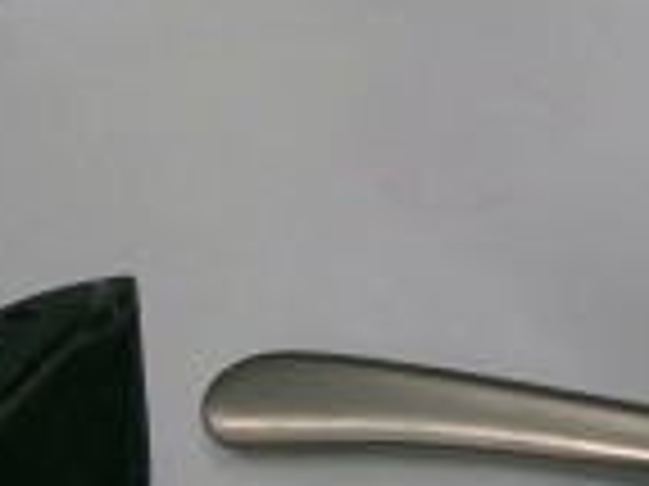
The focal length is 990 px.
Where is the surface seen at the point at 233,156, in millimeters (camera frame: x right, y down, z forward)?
(-18, -19, 219)

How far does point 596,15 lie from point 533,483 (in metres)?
0.115

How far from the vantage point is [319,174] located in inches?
8.18

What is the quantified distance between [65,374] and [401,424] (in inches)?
3.55

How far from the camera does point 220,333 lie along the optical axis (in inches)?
7.39

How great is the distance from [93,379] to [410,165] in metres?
0.130

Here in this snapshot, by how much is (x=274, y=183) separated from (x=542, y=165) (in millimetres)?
56

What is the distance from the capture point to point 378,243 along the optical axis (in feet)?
0.626

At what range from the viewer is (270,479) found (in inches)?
6.45

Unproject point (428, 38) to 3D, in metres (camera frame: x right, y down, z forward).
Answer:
(0.025, -0.047, 0.227)

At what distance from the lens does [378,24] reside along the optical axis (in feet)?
0.774

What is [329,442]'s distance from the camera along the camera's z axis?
16.2 centimetres

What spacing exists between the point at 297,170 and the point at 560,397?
8.2 cm

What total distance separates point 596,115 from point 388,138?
1.74 inches

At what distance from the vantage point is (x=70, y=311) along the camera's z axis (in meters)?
0.082

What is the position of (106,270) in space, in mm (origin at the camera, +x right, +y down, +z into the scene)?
(-42, 5, 207)

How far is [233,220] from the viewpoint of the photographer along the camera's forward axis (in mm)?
207

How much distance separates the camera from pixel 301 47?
23.9cm
